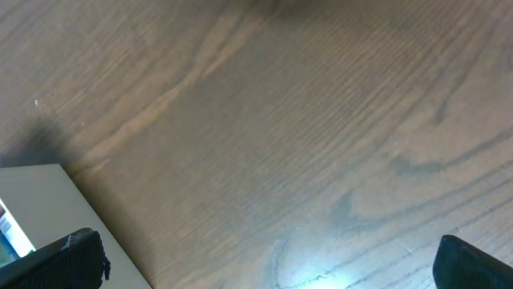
Q1. Are the gripper fingertips closer than 10 cm to the box @ (x=28, y=199)? Write 1 for yes and 0 for no.
A1. 0

